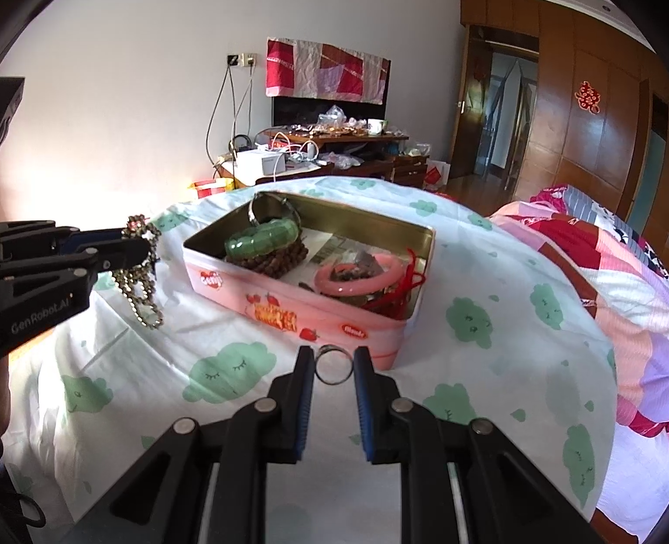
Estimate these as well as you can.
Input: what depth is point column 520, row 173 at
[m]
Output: 2.279
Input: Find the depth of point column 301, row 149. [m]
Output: 1.259
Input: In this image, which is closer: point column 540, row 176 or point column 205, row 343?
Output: point column 205, row 343
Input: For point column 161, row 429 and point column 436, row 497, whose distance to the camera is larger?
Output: point column 161, row 429
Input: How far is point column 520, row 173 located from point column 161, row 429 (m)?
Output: 3.283
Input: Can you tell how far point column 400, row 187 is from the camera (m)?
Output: 0.460
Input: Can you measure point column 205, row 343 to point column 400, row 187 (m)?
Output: 0.411
